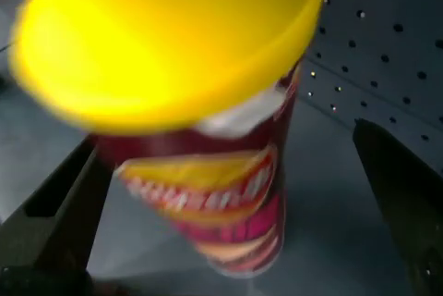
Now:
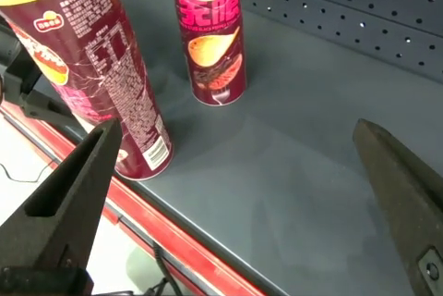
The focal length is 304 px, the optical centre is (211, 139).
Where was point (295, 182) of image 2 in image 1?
out of view
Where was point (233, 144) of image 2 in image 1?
out of view
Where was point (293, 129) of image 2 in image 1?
out of view
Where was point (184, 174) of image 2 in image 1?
out of view
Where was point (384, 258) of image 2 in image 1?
out of view
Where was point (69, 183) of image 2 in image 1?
on the gripper
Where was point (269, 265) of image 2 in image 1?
out of view
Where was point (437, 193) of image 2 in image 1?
on the gripper
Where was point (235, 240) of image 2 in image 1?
out of view
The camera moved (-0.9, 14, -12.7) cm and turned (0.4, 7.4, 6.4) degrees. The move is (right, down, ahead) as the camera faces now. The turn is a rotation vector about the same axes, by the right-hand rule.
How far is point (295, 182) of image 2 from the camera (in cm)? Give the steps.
Match in image 1: out of view, so can't triangulate
Depth by eye ≈ 28.6 cm
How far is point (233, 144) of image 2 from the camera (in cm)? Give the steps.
Match in image 1: out of view, so can't triangulate
Depth by eye ≈ 31.4 cm
